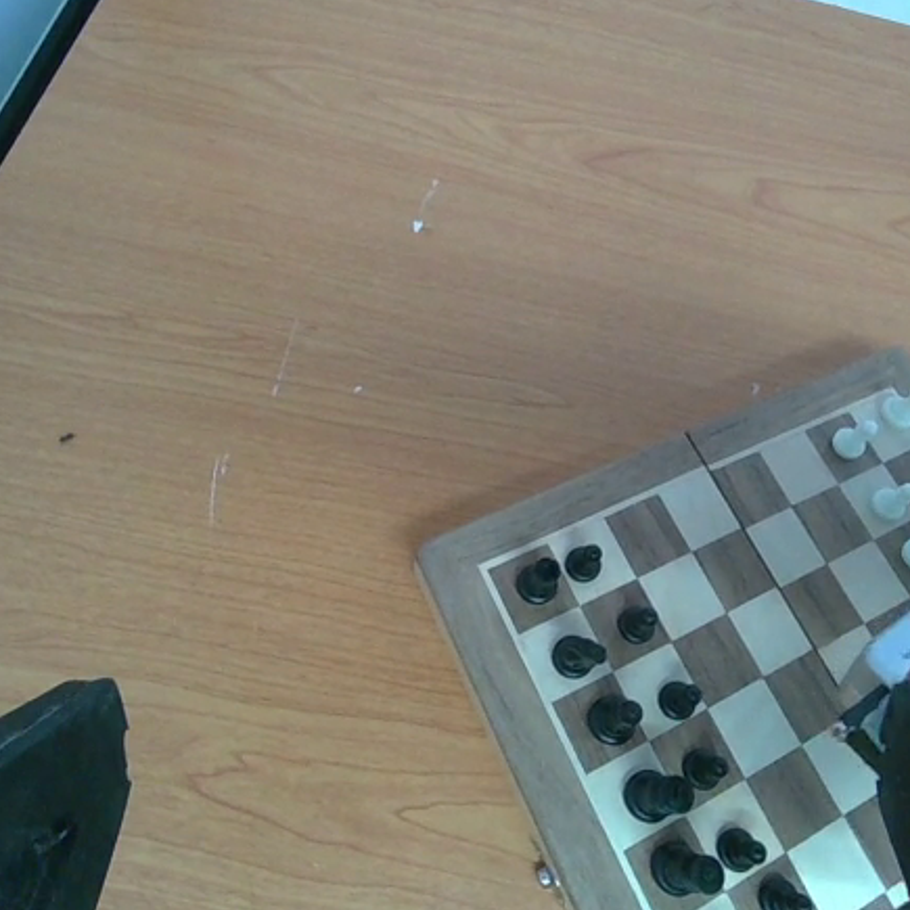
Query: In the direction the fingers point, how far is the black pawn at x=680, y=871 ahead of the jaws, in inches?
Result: Roughly 5 inches.
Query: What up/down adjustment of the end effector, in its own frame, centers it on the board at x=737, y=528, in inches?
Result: The gripper's vertical error to the board at x=737, y=528, expressed in its own frame, is 5 inches down.
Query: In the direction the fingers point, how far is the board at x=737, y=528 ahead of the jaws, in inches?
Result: Roughly 10 inches.
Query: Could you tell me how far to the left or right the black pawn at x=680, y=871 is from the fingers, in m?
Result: 0.07 metres right to line up with the black pawn at x=680, y=871.
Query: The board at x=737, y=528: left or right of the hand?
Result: For the board at x=737, y=528, it's right.
